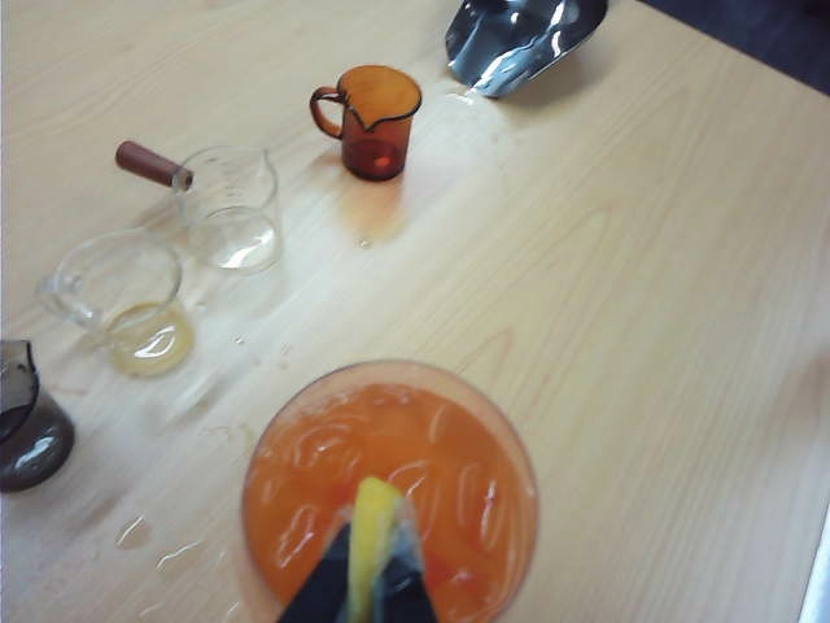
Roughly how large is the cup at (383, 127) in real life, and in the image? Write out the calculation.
Actual size ~ 7.2 cm
Edges: (345, 73), (405, 159)
Apparent size = sqrt((405 - 345)**2 + (159 - 73)**2) = 105 px
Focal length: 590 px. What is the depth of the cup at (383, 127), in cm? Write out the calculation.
Distance = focal length * actual size / apparent size = 590 * 7.2 / 105 = 40.5 cm
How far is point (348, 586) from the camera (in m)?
0.085
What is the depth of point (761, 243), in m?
0.473
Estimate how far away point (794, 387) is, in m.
0.403
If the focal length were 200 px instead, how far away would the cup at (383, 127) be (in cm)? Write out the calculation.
Distance = focal length * actual size / apparent size = 200 * 7.2 / 105 = 13.7 cm
